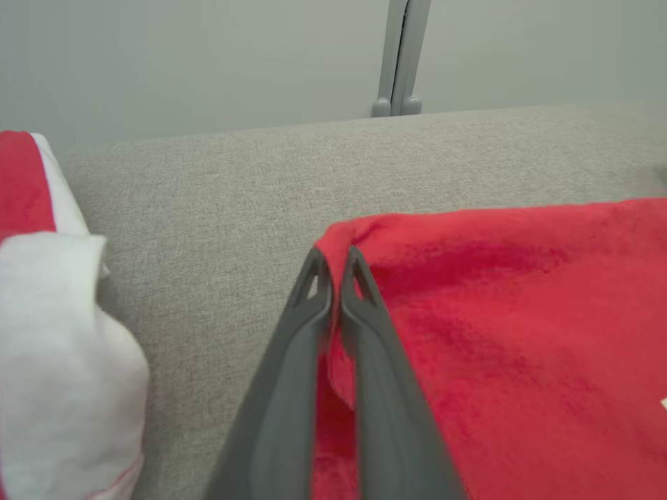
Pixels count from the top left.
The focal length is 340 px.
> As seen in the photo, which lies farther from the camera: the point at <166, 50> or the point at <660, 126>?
The point at <166, 50>.
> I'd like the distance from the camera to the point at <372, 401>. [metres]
Approximately 0.063 metres.
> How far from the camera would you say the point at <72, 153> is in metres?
Approximately 0.265 metres.
